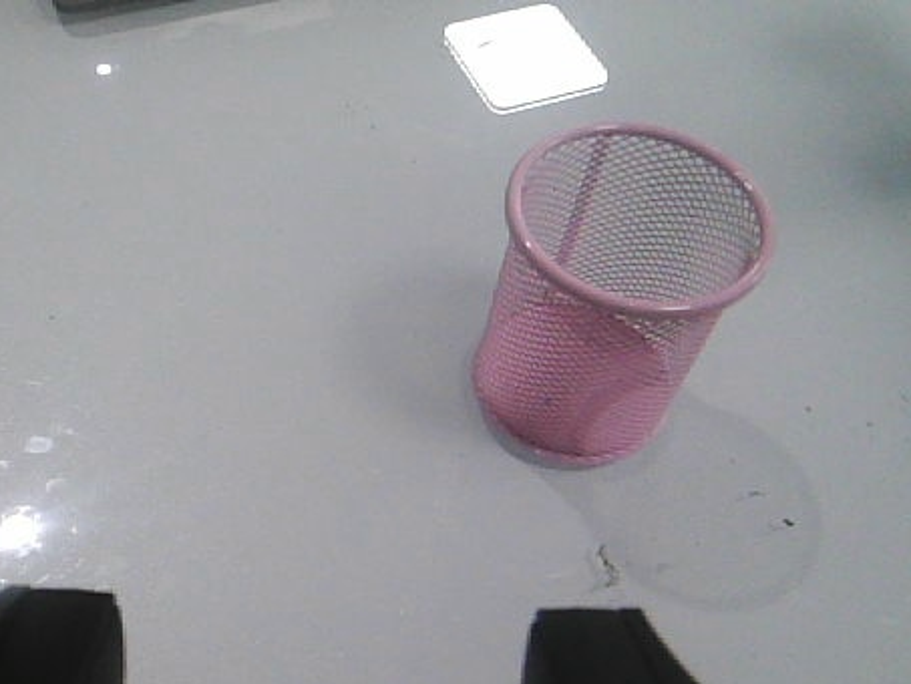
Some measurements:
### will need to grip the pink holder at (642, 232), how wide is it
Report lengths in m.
0.079

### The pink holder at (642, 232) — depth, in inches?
14.9

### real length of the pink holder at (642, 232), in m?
0.125

